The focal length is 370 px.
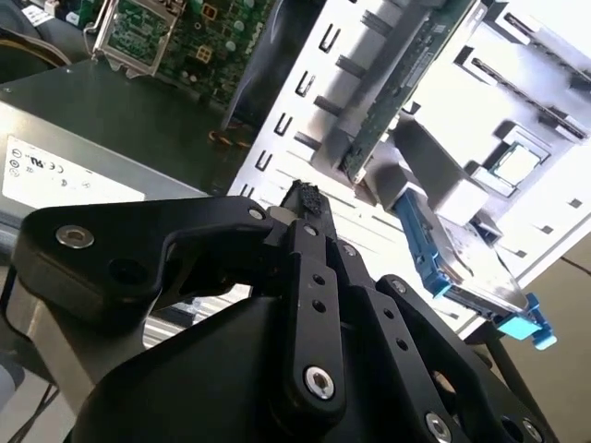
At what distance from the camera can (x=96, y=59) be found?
287mm

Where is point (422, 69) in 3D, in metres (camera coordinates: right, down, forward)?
(0.090, -0.106, 0.255)

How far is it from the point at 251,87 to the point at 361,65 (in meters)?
0.175

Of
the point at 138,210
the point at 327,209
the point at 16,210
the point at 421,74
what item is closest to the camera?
the point at 138,210

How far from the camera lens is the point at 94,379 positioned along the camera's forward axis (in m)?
0.059

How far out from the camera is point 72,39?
311 mm

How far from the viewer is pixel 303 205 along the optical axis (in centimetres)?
14.2

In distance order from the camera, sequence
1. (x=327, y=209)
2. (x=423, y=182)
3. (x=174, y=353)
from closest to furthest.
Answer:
(x=174, y=353), (x=327, y=209), (x=423, y=182)

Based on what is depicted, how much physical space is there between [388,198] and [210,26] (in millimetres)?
220

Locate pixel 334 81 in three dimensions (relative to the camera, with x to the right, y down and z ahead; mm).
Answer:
(37, -128, 334)

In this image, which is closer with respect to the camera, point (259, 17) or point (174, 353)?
point (174, 353)

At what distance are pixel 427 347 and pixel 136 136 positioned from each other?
20.9cm

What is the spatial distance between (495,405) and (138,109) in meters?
0.267

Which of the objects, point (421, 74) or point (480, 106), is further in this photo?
point (480, 106)

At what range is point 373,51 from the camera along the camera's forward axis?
1.049 ft

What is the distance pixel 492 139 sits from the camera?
1.159 feet

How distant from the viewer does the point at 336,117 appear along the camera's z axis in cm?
35.2

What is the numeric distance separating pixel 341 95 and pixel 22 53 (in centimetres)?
28.4

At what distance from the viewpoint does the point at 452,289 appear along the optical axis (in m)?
0.260

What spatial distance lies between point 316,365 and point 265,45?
0.517ft

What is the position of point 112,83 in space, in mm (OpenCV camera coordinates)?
(-137, -103, 271)

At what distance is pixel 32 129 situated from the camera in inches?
7.83

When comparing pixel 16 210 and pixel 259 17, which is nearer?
pixel 16 210
